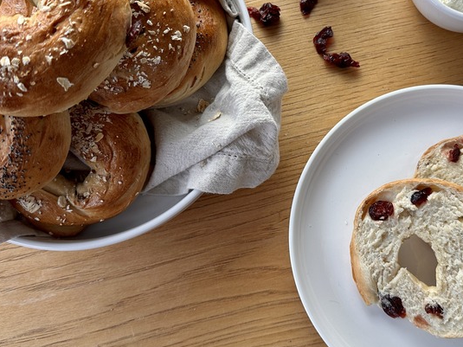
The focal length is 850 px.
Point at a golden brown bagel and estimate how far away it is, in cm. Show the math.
Location: (101, 178)
Edge pixels: (46, 230), (138, 114)
Apparent size = √((138 - 46)² + (230 - 114)²) = 148 px
Physical size ≈ 9.0 cm
Distance = focal length · physical size / apparent size = 850 · 9.0 / 148 = 51.7 cm
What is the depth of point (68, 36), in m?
0.45
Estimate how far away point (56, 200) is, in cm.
52.3
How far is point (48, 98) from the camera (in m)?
0.46
